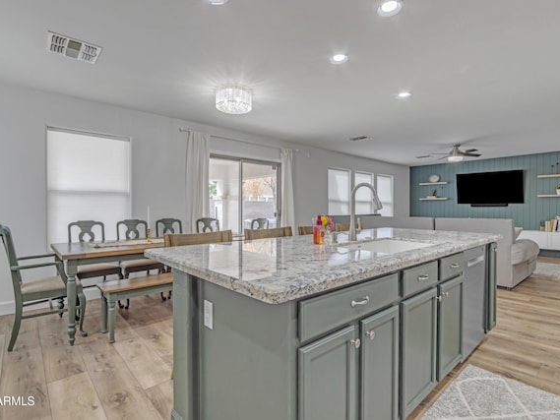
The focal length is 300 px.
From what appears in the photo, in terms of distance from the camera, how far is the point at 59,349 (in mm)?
2497

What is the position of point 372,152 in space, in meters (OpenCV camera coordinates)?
(2.23, -1.38, 7.32)

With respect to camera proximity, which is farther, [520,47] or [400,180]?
[400,180]

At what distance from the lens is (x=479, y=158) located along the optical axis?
8174mm

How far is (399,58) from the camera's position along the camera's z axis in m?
2.69

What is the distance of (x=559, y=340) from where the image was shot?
269cm

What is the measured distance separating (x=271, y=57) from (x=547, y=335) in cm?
357

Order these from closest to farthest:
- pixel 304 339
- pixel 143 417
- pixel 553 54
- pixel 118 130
1. pixel 304 339
2. pixel 143 417
3. pixel 553 54
4. pixel 118 130

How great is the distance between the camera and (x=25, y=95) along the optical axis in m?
3.42

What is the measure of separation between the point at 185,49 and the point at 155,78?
74cm

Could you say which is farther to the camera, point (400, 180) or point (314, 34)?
point (400, 180)

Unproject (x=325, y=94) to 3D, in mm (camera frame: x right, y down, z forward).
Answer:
(536, -1363, 3591)

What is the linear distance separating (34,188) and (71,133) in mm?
792

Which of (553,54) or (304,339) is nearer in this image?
(304,339)

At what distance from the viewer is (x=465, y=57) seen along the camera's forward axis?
2.66m

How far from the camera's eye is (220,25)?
2.21m

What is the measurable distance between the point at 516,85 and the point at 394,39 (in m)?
1.85

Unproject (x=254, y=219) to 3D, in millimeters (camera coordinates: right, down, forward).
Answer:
(-450, 174, 5327)

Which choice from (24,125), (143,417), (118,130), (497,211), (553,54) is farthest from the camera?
(497,211)

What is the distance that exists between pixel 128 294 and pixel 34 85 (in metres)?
2.57

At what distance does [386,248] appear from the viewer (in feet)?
7.96

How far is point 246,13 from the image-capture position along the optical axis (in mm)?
2070

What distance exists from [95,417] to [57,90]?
342 centimetres
